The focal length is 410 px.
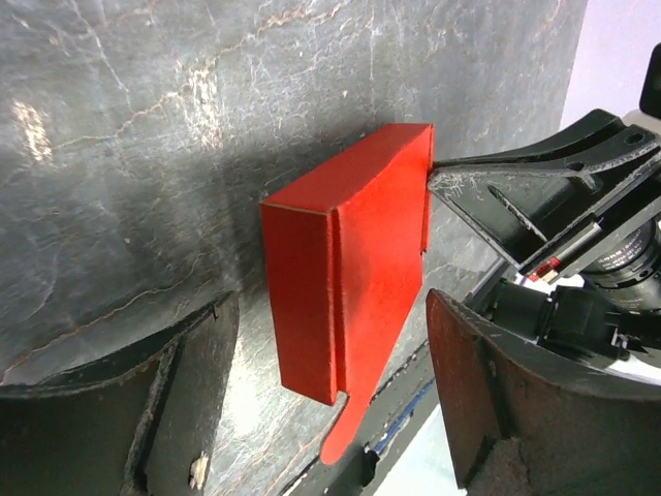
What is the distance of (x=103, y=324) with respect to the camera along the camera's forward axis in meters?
0.12

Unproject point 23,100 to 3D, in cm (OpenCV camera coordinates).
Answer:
(-7.3, -3.5, 9.3)

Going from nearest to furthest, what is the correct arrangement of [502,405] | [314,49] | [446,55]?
1. [502,405]
2. [314,49]
3. [446,55]

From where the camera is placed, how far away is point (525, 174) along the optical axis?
222 millimetres

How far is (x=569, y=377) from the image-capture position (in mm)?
72

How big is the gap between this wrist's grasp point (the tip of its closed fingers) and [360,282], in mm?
13

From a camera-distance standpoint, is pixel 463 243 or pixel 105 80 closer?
pixel 105 80

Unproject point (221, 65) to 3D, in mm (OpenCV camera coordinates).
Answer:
(-38, -60, 132)

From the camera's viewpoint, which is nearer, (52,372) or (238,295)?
(52,372)

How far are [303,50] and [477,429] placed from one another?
0.14m

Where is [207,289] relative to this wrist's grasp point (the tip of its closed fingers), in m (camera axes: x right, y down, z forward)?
(-0.046, -0.004, 0.003)

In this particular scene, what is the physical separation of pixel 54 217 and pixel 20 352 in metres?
0.04

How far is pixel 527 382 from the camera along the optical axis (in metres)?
0.07

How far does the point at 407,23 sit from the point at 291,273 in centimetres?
15.9

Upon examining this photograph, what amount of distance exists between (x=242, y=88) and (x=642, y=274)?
27.1cm

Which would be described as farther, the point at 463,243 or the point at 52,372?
the point at 463,243

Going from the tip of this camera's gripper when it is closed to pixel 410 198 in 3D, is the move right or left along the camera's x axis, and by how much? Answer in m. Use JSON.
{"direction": "right", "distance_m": 0.039}

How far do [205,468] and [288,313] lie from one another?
0.179ft

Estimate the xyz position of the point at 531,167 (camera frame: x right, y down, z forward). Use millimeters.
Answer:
(109, -45, 225)

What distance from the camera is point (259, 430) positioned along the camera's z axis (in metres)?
0.20

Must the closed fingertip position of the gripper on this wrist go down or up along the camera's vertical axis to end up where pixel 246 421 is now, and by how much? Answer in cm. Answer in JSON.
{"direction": "down", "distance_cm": 6.3}

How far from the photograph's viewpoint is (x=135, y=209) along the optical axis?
122 millimetres

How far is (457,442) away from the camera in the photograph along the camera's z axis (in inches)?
4.37

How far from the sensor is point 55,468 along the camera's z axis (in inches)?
2.22

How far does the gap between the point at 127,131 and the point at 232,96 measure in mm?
39

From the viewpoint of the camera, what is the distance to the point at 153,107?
118mm

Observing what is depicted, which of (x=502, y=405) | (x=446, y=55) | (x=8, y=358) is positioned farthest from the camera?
(x=446, y=55)
